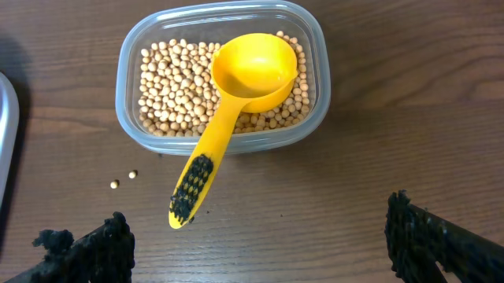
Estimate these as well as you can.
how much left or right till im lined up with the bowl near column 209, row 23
Something like 35 millimetres to the left.

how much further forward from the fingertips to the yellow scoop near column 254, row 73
Close to 147 millimetres.

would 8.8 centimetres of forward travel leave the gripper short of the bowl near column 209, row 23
yes

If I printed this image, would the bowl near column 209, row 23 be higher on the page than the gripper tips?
Yes.

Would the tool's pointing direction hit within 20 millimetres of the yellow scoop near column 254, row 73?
no

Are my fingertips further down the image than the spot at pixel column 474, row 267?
No.

